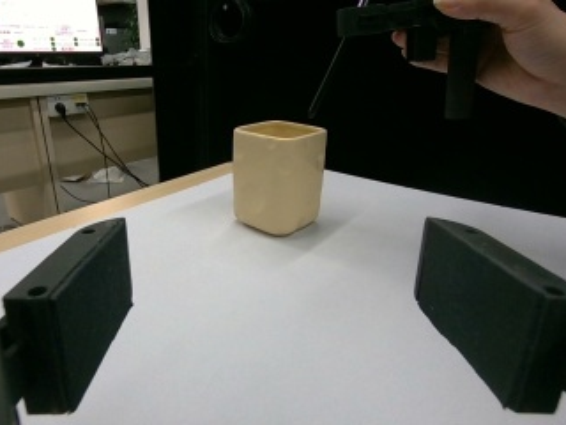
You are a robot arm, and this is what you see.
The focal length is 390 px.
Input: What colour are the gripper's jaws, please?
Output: Black
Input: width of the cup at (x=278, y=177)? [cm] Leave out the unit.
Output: 9.8
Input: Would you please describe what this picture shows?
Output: A pale yellow cup stands on a white surface beyond two open black gripper jaws, while a hand at the upper right holds a black object near a thin dark rod, with a desk and part of a screen in the background.
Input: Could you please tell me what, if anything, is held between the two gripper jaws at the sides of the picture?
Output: Nothing; the jaws are open.
